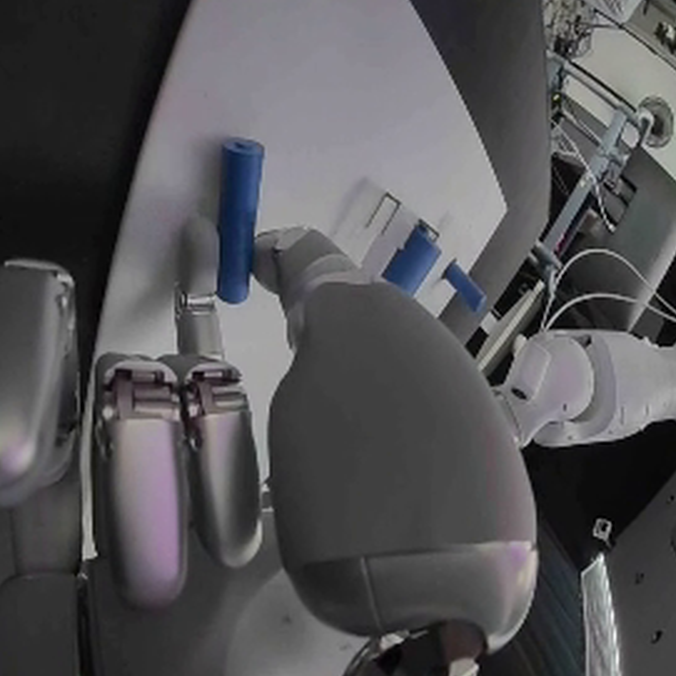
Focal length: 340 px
Operator: What's nearer the camera in this picture, point x=527, y=73 or point x=395, y=16?
Robot: Point x=395, y=16
Operator: What's nearer the camera in this picture, point x=290, y=106 or point x=96, y=188?
Robot: Point x=96, y=188
Operator: What's nearer the camera in this picture, point x=108, y=36 or point x=288, y=200?
Robot: Point x=108, y=36
Operator: Camera-to-point x=96, y=31 range? [centimetres] Round it. Don't use digits.
Robot: Six centimetres
Operator: How far apart, point to point, are point x=527, y=73 and point x=108, y=36? [centimetres] Round it. Don't use digits.
Robot: Thirty-one centimetres
